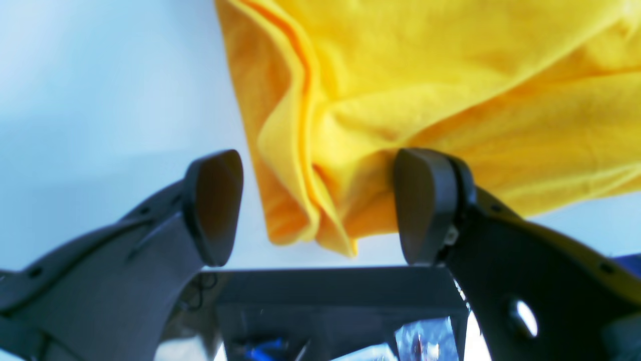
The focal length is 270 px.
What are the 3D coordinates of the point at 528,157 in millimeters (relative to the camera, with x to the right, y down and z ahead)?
(75, -10, 100)

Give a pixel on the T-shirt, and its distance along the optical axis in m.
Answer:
(450,75), 0.095 m

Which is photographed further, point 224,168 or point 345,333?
point 345,333

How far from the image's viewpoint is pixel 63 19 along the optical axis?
0.399 ft

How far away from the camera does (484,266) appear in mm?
73

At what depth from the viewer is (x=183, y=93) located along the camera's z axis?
12.4 cm

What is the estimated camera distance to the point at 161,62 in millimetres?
121

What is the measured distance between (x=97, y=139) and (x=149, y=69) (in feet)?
0.161

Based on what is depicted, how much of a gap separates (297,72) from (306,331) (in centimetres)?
54.8

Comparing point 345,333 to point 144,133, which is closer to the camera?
point 144,133

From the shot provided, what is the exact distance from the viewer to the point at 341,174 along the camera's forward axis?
4.11 inches

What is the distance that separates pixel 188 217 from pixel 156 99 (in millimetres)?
80

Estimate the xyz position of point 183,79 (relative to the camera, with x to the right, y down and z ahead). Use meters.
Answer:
(-0.064, -0.047, 0.122)

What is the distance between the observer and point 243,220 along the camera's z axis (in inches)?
5.56

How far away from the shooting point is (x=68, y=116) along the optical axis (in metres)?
0.136

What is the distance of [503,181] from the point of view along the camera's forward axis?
0.102m

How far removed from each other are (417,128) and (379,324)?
19.33 inches

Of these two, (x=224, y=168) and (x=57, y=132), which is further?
(x=57, y=132)
